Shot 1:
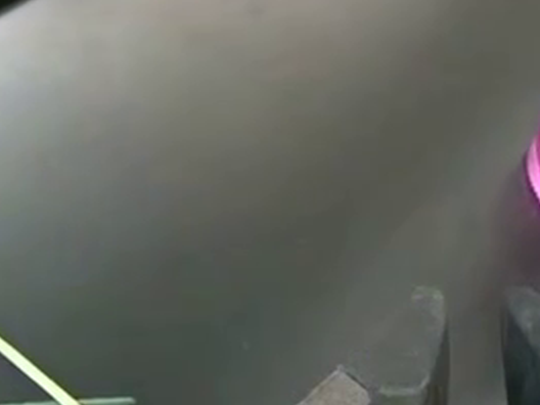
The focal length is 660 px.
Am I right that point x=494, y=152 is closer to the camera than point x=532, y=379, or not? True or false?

False

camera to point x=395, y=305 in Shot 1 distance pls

Around 13 inches

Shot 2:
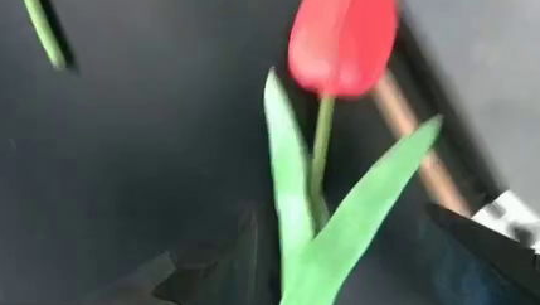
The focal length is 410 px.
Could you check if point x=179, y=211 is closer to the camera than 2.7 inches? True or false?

False

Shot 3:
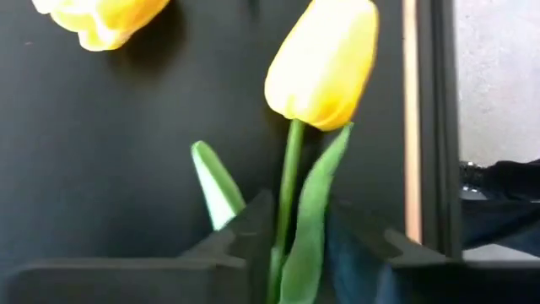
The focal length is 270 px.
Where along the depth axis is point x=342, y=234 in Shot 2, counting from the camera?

Around 5 inches

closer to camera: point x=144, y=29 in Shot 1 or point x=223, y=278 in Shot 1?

Point x=223, y=278 in Shot 1

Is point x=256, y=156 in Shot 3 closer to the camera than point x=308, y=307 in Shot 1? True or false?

True

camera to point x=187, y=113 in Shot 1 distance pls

Around 15 inches

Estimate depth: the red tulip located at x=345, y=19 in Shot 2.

Around 5 inches

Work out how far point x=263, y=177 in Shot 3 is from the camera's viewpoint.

Around 4 inches

